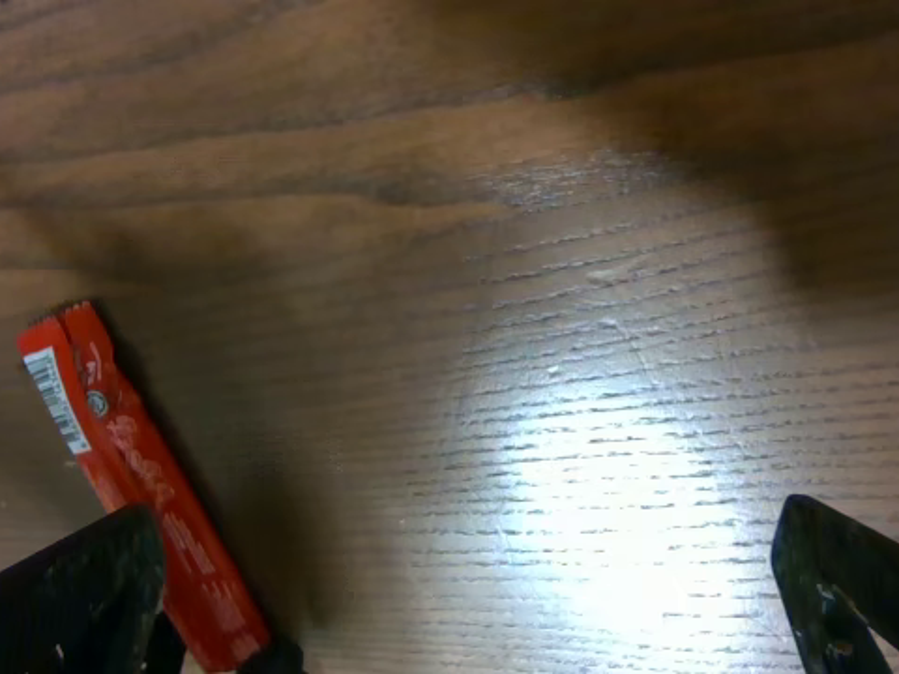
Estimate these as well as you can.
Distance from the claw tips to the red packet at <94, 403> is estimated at 0.133 meters.
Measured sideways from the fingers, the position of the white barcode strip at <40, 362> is 0.122 meters left.
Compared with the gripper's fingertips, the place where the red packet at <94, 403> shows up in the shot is higher.
